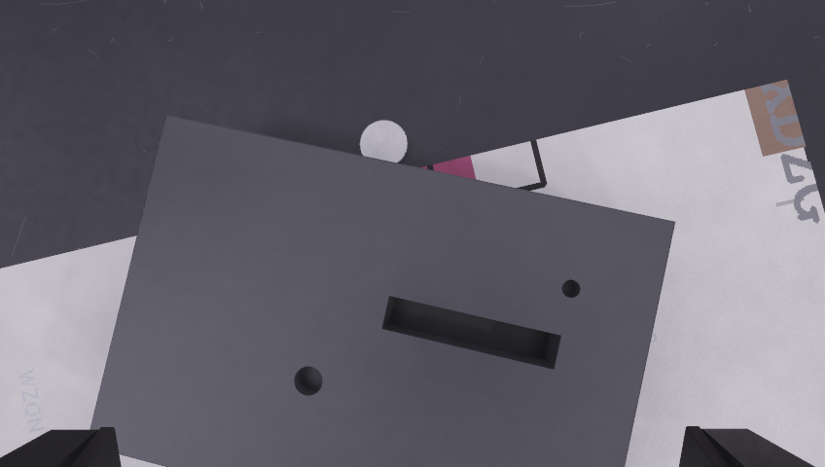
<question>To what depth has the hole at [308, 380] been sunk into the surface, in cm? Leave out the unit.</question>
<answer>0.8</answer>
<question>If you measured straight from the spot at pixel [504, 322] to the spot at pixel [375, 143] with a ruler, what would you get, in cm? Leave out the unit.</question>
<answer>9.1</answer>
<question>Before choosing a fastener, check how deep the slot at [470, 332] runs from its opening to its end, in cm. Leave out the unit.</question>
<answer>2.1</answer>
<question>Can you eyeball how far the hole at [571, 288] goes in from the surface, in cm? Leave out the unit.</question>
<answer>0.8</answer>
